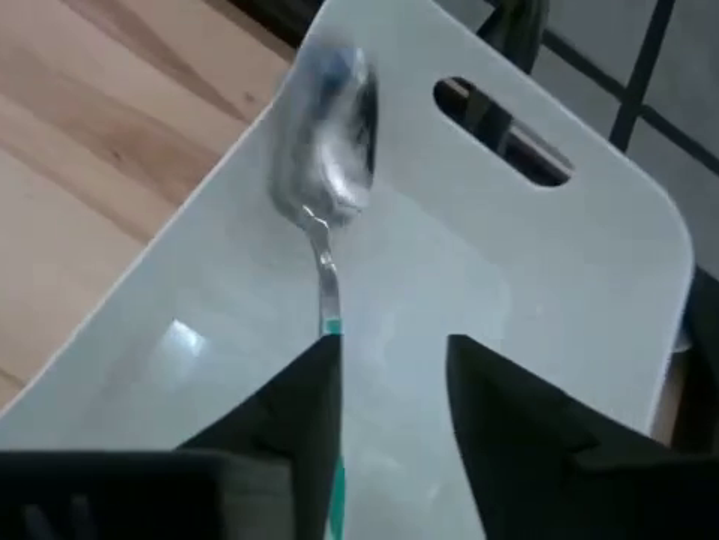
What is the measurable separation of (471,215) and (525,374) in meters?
0.107

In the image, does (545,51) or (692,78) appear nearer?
(545,51)

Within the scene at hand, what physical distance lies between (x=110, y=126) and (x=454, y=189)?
13.4 centimetres

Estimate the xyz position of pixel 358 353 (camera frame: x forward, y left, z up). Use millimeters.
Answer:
(184, 0, -31)

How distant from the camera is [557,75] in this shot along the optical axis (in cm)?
152.6

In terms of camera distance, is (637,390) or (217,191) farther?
(217,191)

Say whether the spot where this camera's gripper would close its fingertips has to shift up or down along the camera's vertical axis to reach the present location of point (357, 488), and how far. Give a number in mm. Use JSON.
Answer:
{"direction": "down", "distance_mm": 59}

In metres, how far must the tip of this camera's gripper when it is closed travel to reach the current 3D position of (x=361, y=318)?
0.078

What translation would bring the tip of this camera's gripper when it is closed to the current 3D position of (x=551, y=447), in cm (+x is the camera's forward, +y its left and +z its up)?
(-4.6, -1.6, -0.4)

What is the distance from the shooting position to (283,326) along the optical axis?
0.184 meters

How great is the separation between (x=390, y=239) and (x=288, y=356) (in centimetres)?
6.0

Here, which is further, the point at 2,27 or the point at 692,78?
the point at 692,78

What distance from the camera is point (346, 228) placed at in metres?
0.192

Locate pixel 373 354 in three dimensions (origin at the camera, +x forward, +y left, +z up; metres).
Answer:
(0.181, -0.005, -0.031)

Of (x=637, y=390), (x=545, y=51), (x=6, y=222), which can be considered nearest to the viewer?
(x=637, y=390)

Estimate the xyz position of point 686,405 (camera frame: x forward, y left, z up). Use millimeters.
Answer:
(233, -156, -65)

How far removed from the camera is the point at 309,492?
0.232ft

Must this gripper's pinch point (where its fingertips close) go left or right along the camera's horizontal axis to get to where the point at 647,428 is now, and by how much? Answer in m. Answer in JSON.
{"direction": "right", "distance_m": 0.066}

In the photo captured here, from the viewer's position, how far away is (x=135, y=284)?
0.567 feet

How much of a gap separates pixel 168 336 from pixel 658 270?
163mm

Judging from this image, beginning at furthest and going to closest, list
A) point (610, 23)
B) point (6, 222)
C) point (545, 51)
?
point (610, 23) → point (545, 51) → point (6, 222)

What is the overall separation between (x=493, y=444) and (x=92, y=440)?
13.3cm

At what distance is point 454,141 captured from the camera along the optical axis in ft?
0.565

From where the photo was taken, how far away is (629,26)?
5.667 ft

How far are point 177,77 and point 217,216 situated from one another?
0.064 meters

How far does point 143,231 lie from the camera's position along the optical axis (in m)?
0.179

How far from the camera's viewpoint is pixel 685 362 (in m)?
0.240
